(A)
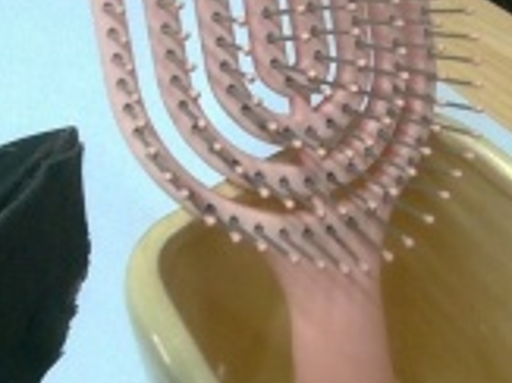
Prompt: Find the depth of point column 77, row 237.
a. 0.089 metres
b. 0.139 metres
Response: a

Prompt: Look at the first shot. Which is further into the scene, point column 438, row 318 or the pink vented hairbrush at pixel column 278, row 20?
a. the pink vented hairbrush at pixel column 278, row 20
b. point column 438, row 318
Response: b

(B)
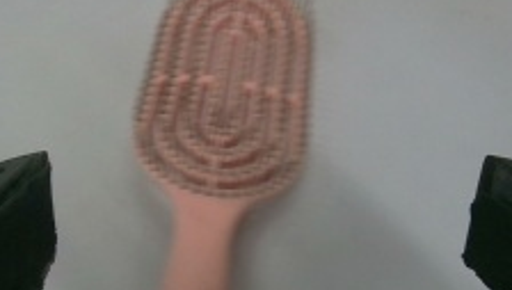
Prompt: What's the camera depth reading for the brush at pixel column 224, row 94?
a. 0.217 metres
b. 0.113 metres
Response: a

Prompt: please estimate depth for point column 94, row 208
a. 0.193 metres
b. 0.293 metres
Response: a

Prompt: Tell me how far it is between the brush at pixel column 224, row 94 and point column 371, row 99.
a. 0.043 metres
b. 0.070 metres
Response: b

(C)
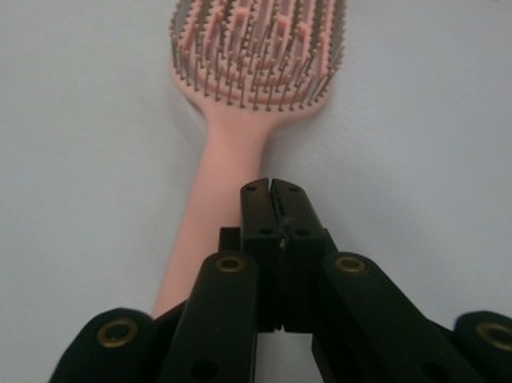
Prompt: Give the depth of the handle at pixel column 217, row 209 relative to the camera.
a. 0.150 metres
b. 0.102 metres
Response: b

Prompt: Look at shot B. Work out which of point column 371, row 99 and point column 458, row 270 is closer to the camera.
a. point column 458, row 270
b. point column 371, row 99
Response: a

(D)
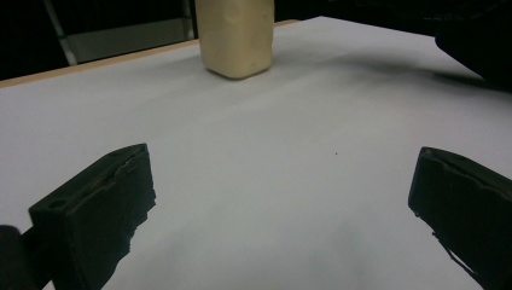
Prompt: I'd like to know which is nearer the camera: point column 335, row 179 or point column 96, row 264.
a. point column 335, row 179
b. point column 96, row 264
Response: b

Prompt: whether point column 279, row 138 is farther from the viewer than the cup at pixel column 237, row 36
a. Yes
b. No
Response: b

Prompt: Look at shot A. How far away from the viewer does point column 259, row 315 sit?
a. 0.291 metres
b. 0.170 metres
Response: b

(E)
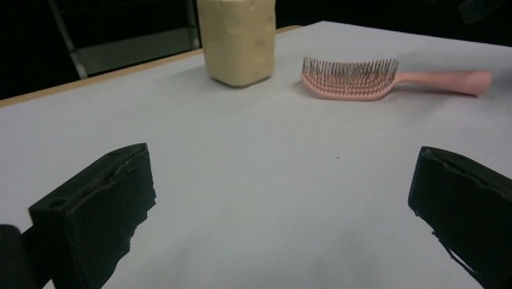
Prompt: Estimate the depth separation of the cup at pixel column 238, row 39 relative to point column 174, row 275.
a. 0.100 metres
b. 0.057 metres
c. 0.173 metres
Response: c

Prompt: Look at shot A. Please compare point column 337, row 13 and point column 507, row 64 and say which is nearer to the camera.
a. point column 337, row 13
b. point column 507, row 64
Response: a

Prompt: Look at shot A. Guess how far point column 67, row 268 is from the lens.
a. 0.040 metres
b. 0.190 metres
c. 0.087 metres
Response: c

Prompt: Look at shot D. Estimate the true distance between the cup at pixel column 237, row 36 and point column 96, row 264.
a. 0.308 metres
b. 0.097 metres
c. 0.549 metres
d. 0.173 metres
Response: a

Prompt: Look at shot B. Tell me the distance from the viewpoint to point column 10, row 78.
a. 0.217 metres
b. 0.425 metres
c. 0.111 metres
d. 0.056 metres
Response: a

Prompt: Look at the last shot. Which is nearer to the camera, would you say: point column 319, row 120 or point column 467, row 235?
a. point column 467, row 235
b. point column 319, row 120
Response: a

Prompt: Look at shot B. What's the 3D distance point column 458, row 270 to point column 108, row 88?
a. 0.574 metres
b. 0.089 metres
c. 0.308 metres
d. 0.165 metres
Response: d

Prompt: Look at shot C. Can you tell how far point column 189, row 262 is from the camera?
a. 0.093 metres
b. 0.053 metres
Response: a

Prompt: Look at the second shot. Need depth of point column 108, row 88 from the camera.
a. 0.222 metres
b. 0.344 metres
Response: a

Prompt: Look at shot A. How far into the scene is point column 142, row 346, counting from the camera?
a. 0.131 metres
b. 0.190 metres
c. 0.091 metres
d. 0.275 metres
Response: a

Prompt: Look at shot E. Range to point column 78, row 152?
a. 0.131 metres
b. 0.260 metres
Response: b

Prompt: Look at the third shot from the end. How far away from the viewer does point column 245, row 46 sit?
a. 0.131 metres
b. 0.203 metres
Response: a

